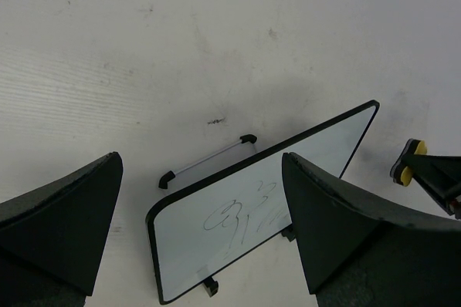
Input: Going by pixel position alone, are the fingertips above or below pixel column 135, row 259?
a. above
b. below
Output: a. above
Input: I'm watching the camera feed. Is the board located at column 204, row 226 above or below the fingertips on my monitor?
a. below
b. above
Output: a. below
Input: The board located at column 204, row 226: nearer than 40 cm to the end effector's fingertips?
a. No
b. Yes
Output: b. Yes
